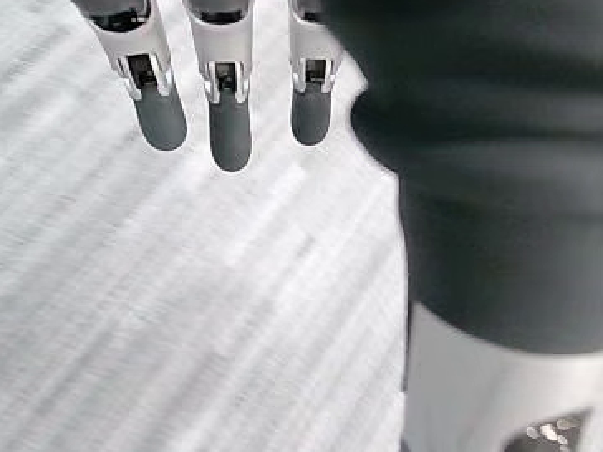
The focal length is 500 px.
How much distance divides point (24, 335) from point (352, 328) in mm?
479

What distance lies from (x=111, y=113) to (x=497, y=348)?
0.58 metres

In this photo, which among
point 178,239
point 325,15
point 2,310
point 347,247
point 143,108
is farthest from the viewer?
point 347,247

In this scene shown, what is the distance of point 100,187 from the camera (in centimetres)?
55.9

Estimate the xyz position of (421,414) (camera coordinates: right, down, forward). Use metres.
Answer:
(0.019, 0.031, 0.083)

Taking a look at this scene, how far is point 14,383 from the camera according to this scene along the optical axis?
1.599 feet

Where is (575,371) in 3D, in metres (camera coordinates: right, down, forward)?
(0.034, 0.018, 0.066)

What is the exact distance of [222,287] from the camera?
65.3cm

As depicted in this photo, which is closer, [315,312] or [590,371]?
[590,371]

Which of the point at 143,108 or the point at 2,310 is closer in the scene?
the point at 143,108

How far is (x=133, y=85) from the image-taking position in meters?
0.14

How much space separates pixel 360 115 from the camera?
6.7 centimetres

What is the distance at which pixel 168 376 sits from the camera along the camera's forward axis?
594 mm

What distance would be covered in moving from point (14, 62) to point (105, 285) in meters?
0.26

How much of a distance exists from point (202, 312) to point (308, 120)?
501 mm

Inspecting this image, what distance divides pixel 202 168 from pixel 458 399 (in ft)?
1.97

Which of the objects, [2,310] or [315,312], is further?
[315,312]

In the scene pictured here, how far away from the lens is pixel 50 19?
54.0 cm

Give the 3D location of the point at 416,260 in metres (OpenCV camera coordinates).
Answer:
(0.016, 0.005, 0.074)

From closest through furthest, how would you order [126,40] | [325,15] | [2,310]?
[325,15]
[126,40]
[2,310]

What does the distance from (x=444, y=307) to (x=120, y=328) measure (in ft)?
1.81

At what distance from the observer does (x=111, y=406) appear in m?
0.55

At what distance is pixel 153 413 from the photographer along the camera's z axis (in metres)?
0.58
